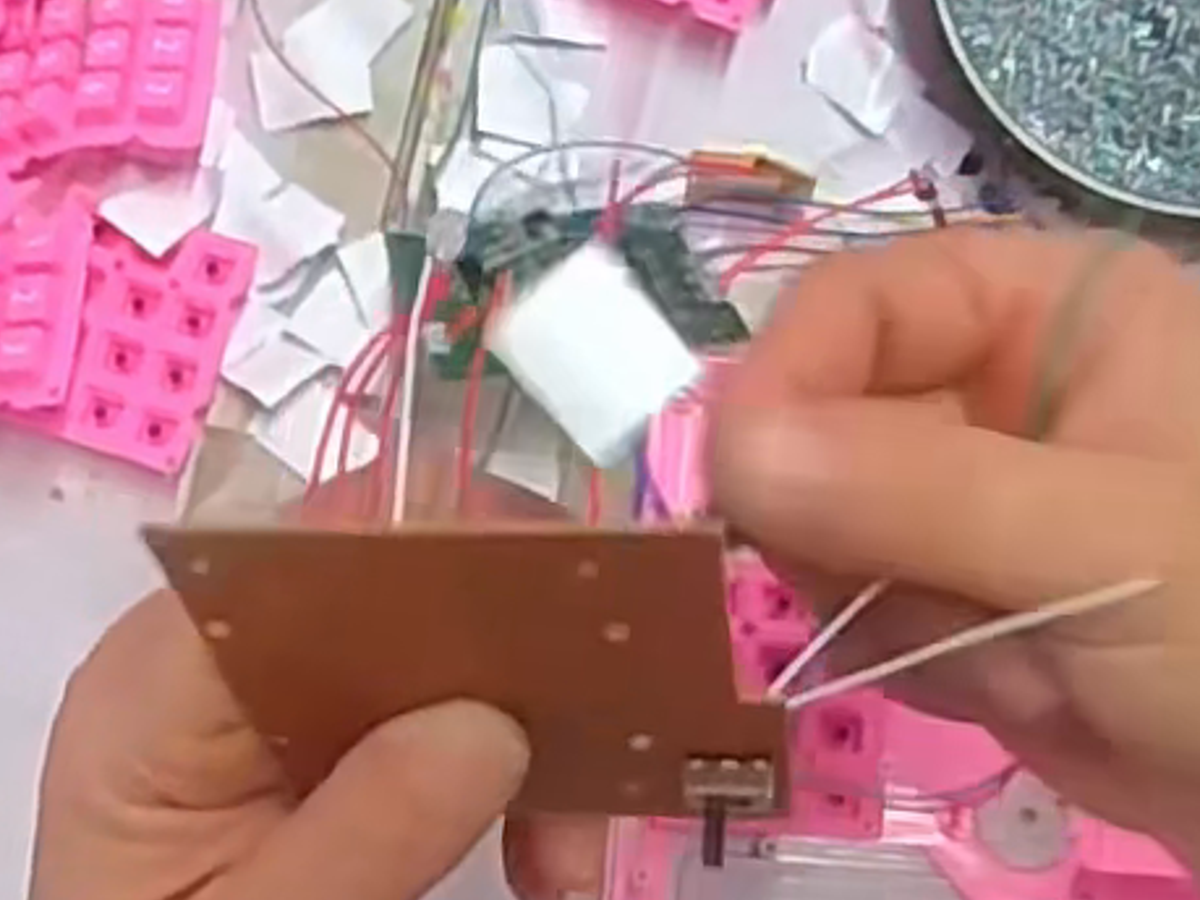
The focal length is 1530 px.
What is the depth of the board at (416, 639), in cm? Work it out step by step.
Endpoints: (144, 529), (784, 805)
Real size ≈ 8.8 cm
Size in pixels = √((784 - 144)² + (805 - 529)²) = 697 px
Distance = focal length × real size / size in pixels = 1530 × 8.8 / 697 = 19.3 cm
